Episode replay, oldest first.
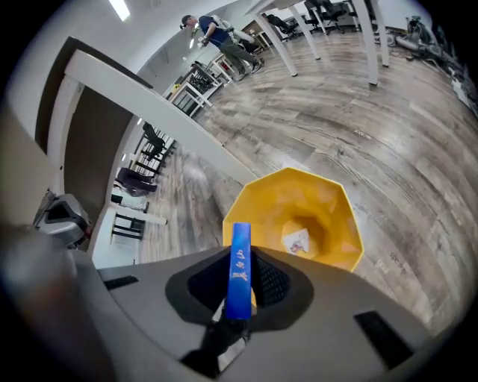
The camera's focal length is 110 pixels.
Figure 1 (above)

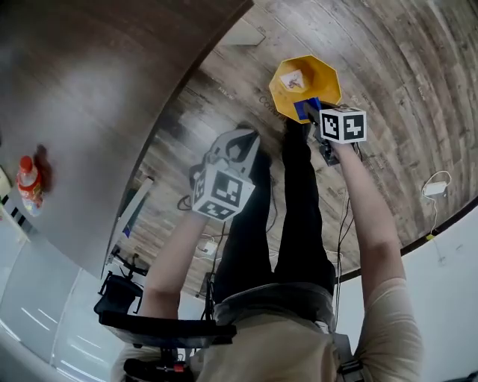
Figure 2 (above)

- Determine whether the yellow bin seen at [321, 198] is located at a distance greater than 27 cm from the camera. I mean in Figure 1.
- No.
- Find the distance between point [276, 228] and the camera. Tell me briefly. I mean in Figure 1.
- Depth: 39 cm.
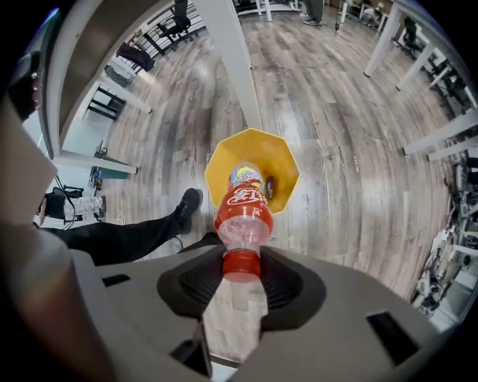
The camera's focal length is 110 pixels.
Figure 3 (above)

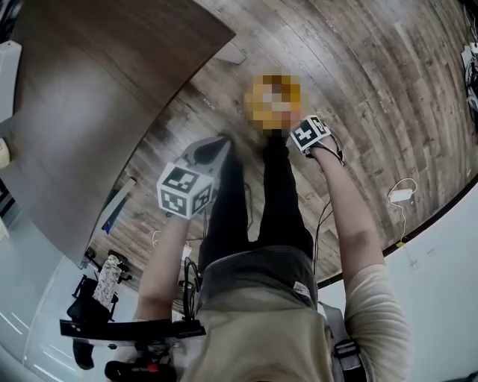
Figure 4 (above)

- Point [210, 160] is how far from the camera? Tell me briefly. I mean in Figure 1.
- That's 28 cm.
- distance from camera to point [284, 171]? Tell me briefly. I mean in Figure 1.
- 19 cm from the camera.
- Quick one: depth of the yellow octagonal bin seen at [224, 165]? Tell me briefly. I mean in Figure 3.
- Maybe 34 cm.
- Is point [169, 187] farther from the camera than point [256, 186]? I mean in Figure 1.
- Yes.
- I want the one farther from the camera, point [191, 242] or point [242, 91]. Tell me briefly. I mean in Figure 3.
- It would be point [191, 242].
